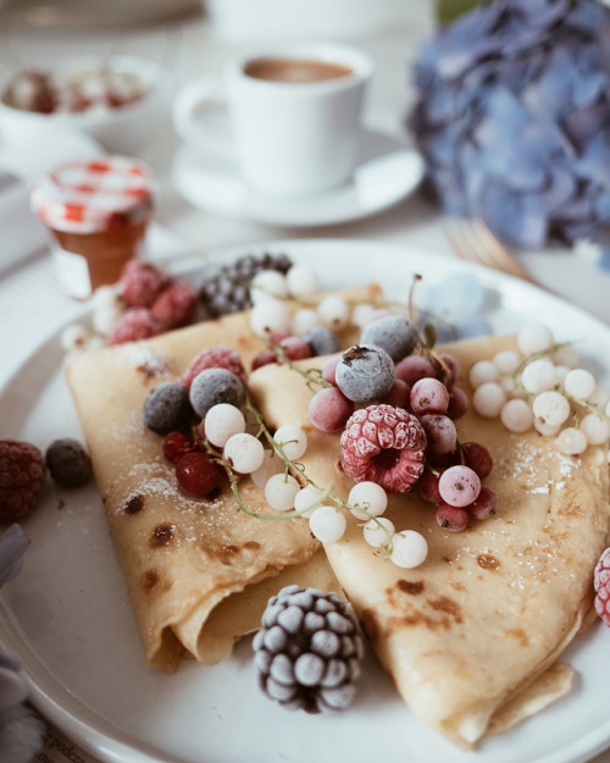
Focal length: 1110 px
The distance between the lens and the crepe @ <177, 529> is 31.6 cm.
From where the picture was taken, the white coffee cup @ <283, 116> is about 44.2 cm away.
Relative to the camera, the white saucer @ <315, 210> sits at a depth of 45.7 cm.
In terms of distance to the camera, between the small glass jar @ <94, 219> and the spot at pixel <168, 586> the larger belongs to the small glass jar @ <94, 219>.
